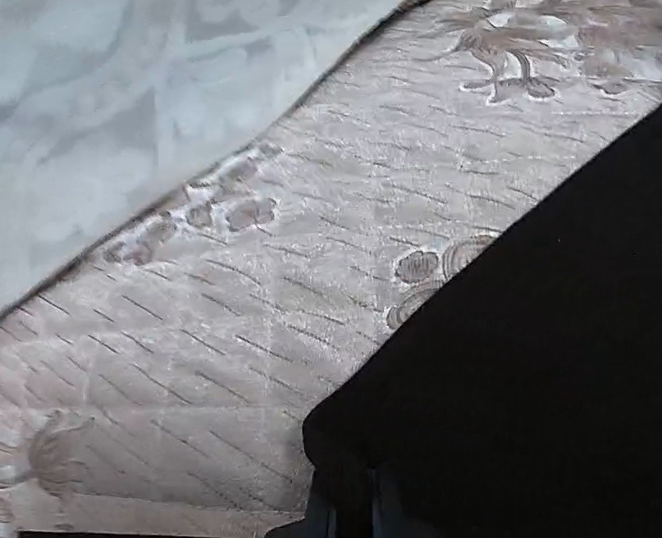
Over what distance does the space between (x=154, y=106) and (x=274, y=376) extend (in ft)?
0.371

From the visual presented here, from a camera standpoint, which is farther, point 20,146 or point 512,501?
point 20,146

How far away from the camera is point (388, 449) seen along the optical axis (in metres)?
0.111

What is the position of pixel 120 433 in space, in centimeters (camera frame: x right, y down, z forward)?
(-6.3, 4.6, 13.4)

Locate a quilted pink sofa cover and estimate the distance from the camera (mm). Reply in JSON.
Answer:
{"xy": [235, 347], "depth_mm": 141}

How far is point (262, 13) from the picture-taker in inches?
7.35

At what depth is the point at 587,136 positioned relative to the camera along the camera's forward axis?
0.162 m

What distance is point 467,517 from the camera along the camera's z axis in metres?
0.096

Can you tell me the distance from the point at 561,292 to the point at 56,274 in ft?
0.585

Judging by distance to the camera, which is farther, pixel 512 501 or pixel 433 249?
pixel 433 249

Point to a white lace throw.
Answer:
(29, 34)

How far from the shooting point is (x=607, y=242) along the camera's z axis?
127 mm

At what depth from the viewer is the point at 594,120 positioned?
0.167 metres

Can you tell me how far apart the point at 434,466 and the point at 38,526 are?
12.0 cm

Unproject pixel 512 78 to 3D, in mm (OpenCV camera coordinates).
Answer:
(74, -83, 194)

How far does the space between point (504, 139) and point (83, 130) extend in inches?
5.91

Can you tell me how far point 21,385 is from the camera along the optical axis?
0.155 m

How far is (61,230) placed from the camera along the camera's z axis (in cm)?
17.3
